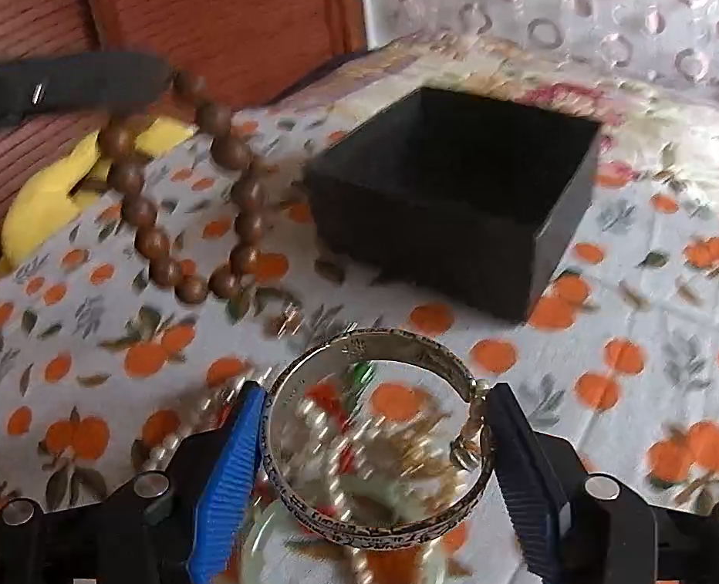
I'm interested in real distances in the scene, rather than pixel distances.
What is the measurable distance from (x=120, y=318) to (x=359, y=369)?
0.153 metres

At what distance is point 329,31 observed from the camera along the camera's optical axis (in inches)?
48.57

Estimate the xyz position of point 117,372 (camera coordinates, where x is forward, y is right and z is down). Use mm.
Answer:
(229, -130, 44)

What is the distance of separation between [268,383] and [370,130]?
0.156 m

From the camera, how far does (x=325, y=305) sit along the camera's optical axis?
9.66 inches

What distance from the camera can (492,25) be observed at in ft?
6.034

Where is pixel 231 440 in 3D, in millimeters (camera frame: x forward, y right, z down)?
(97, -28, 32)

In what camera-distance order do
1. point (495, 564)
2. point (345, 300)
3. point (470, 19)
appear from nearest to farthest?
point (495, 564)
point (345, 300)
point (470, 19)

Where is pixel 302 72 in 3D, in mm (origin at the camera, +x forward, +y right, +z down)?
(1203, -162, -602)

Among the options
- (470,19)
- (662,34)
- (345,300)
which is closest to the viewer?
(345,300)

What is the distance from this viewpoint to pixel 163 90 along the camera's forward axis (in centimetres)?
12.8

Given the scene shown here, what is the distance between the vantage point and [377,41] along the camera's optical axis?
2.198 metres

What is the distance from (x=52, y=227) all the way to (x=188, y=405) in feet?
1.330

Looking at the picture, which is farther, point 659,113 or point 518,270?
point 659,113

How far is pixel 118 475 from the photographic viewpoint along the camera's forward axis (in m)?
0.185

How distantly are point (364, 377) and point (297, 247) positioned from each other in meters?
0.107

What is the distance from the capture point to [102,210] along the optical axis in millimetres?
361

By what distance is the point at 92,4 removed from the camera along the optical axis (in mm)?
654

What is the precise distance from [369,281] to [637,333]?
141 millimetres

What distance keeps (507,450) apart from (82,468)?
0.196 m

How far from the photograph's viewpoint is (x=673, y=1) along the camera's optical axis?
130.4 centimetres

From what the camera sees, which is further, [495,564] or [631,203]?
[631,203]

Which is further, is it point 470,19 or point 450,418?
point 470,19
